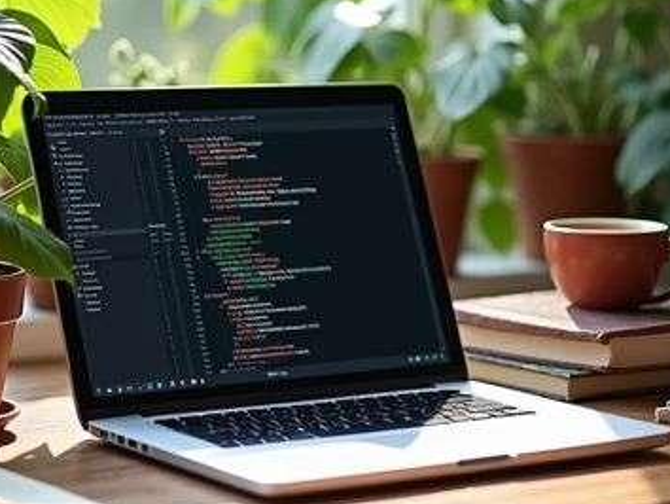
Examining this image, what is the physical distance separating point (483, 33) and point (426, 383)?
2.83 feet

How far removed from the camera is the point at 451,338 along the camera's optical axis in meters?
1.79

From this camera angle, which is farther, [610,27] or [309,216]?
[610,27]

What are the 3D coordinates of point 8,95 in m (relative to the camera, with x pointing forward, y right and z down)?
(1.41, -0.24, -0.11)

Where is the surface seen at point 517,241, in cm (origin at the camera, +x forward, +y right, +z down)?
(253, 23, -1)

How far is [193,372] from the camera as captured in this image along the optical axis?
1.65 metres

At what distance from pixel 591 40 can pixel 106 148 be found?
0.99 meters

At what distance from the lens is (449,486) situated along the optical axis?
148cm

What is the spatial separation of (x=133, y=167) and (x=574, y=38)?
2.81ft

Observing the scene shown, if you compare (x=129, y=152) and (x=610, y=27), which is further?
(x=610, y=27)

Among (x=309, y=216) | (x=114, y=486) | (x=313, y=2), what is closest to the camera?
(x=114, y=486)

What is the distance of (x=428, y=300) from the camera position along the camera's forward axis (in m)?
1.80

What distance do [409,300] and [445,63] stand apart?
1.81 feet

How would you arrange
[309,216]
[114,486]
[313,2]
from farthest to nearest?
[313,2]
[309,216]
[114,486]

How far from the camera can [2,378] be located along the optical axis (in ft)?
5.32

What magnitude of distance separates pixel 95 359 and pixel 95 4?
1.06 ft

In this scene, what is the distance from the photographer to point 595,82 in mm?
2435

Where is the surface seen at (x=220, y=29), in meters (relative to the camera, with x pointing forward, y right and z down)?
(2.45, -0.14, -0.28)

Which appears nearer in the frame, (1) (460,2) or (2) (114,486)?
(2) (114,486)

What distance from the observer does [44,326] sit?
2.02 m

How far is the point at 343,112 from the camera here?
1.80m

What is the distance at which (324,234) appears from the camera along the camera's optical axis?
1.76 m

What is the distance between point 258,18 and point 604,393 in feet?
2.87
